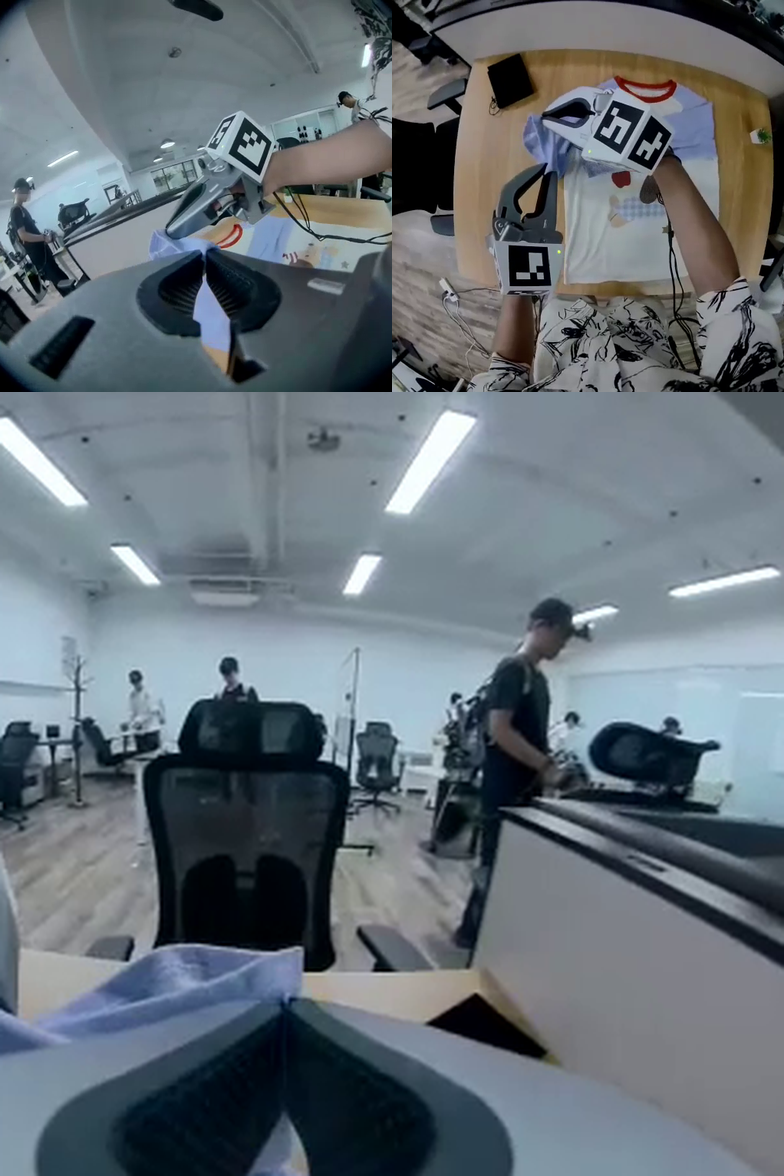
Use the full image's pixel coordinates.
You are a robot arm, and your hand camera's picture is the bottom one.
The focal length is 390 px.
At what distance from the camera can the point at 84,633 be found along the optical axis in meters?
4.39

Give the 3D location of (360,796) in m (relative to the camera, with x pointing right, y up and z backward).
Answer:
(-0.399, -0.143, -4.941)

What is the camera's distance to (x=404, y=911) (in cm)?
237.2

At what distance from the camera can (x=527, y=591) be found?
5.62 meters

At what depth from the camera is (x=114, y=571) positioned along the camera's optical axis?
425.9 centimetres

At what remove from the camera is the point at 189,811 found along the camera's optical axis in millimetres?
846

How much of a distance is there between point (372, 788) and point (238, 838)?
12.635 ft

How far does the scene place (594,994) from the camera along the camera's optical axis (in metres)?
0.38

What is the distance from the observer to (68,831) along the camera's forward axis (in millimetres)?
2757

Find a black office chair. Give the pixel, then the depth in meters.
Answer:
[241,829], 0.895 meters

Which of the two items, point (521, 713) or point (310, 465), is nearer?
point (521, 713)

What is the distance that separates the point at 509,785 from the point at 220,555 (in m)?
5.00

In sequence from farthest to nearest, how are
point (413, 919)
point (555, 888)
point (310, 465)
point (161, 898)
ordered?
point (310, 465), point (413, 919), point (161, 898), point (555, 888)

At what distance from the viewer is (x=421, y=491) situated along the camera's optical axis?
2453mm

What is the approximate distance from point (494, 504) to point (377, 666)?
2.57 metres

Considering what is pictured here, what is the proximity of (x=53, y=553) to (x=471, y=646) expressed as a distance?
233.47 inches

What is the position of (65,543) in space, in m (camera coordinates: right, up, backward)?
(-3.731, 3.095, -3.280)

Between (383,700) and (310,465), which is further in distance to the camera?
(383,700)
